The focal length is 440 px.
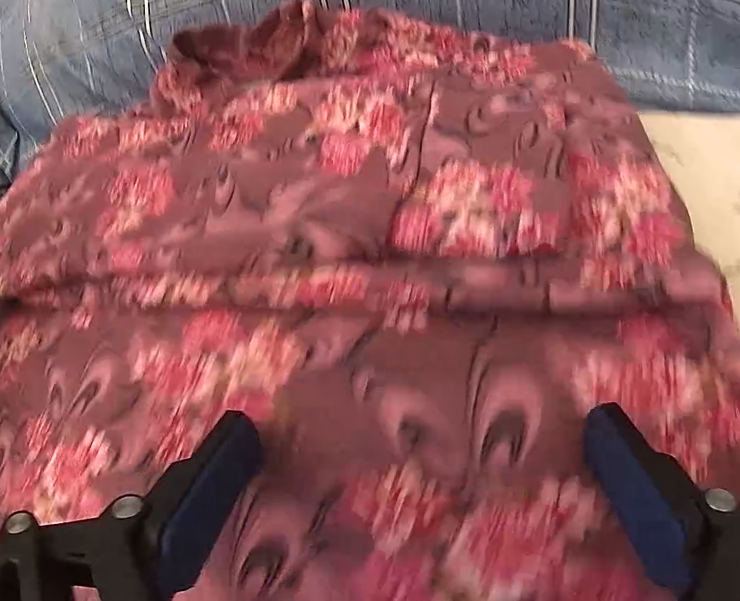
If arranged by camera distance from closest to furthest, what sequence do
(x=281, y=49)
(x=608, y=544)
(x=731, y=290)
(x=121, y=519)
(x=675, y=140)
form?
1. (x=121, y=519)
2. (x=608, y=544)
3. (x=731, y=290)
4. (x=675, y=140)
5. (x=281, y=49)

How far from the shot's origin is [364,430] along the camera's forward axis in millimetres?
122

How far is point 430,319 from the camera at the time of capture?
135mm

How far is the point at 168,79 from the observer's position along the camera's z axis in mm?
276

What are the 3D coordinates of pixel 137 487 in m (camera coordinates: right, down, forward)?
(-0.079, 0.062, 0.123)

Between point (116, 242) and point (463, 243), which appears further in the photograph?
point (116, 242)

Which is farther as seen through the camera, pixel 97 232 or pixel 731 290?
pixel 97 232

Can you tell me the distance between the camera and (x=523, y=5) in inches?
8.87

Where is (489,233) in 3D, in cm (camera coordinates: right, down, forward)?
(4.0, -2.2, 14.1)

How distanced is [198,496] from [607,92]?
0.242m

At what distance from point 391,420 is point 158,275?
117 millimetres

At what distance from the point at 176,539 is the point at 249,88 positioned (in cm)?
26.3

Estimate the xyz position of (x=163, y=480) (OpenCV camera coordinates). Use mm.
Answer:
(-46, 39, 82)

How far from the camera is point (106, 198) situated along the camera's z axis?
0.732 ft

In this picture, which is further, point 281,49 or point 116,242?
point 281,49

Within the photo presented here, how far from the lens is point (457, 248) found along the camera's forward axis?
14.1 centimetres

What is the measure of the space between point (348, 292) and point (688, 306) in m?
0.112

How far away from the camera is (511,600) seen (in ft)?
0.290

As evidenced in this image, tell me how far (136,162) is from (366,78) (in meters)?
0.151

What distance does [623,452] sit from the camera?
0.270 ft

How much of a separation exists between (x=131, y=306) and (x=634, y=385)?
19.3 centimetres

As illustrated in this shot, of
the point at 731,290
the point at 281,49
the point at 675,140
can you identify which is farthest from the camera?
the point at 281,49

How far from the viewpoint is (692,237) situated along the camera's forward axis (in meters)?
0.123
